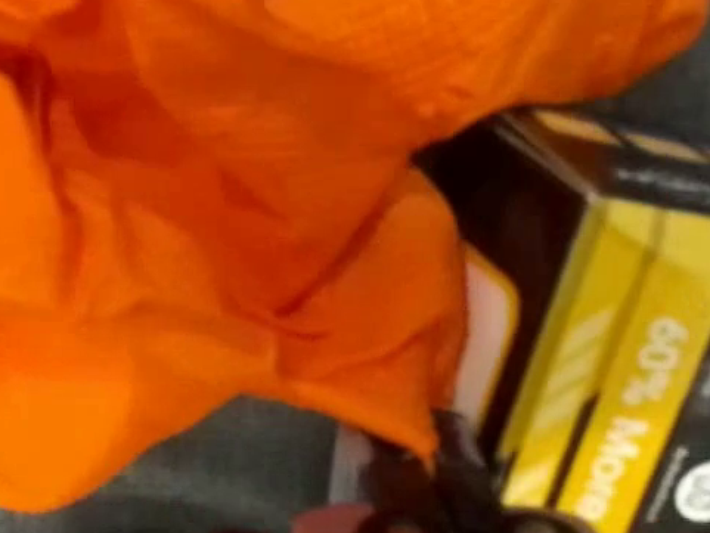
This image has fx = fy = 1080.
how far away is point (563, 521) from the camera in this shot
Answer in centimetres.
Somewhere near 13 centimetres.
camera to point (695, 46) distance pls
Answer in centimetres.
22 centimetres or so.
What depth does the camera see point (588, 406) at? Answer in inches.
Maybe 6 inches.
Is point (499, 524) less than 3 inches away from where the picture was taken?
No
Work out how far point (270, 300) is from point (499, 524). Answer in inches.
Approximately 2 inches.
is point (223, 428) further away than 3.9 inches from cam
Yes
